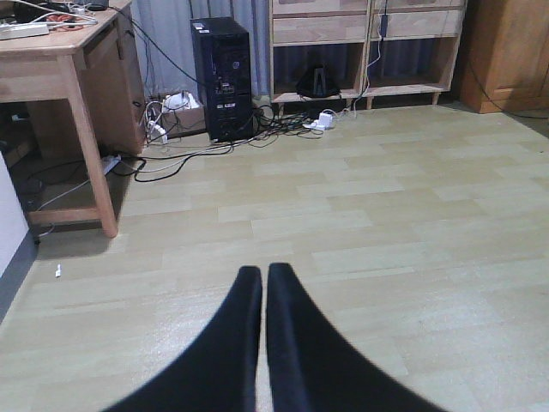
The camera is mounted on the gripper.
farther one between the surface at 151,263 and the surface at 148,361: The surface at 151,263.
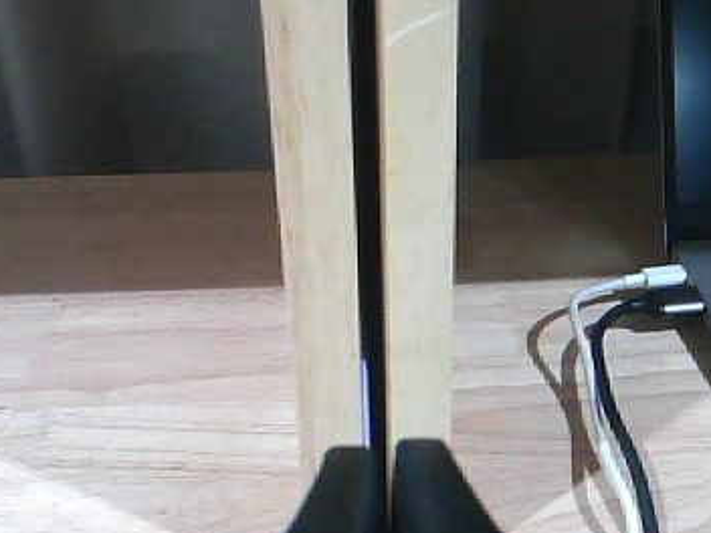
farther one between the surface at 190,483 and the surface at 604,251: The surface at 604,251.
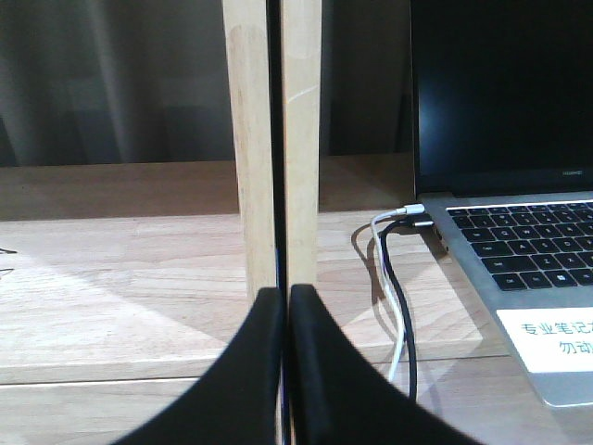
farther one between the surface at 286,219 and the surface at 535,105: The surface at 535,105.
